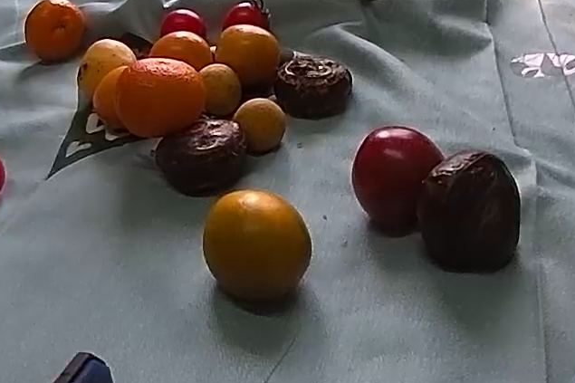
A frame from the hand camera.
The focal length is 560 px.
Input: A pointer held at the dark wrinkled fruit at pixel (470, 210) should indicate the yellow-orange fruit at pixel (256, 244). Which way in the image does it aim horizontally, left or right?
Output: Left
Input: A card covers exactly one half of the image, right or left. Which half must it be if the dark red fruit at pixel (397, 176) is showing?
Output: Left
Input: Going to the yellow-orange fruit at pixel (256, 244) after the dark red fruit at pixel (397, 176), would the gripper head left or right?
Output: Left
